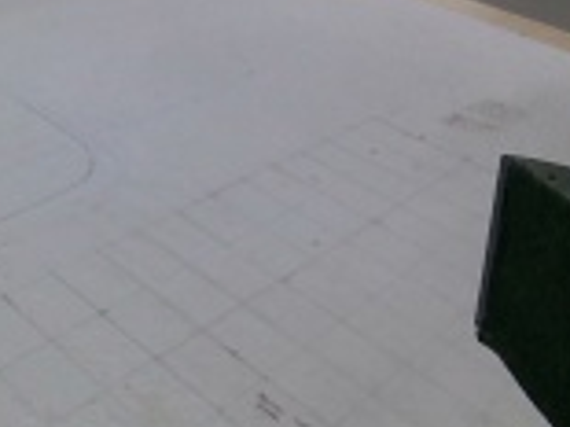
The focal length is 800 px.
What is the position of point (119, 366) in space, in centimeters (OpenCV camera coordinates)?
(-4.6, 4.3, 22.2)

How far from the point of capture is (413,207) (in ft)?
1.085

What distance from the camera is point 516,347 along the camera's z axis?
103 millimetres

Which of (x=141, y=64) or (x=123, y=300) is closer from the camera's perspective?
(x=123, y=300)

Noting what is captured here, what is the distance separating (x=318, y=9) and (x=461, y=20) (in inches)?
3.89

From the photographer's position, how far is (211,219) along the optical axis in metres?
0.292

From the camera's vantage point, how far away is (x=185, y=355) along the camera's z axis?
0.233 m

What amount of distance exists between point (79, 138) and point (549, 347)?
25.5 cm

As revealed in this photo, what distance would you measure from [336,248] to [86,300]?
0.096 m

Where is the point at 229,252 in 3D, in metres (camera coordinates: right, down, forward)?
(-0.020, 0.013, 0.278)

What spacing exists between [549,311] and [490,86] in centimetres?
37.7

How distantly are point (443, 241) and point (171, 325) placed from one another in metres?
0.119

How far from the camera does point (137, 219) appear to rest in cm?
28.2

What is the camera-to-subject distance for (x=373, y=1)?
0.553 metres

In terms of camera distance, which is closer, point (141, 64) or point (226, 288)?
point (226, 288)

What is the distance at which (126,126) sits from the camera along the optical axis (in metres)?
0.336

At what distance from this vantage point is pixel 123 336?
0.232 meters

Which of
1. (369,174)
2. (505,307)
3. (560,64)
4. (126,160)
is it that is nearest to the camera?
(505,307)

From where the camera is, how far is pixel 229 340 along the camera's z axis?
0.242m

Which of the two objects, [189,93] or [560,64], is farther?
[560,64]

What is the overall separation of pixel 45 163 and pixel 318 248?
107 mm

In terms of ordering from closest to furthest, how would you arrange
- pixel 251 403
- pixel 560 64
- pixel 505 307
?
pixel 505 307, pixel 251 403, pixel 560 64

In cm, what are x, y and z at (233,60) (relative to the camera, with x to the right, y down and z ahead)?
(-2.7, -8.0, 41.7)
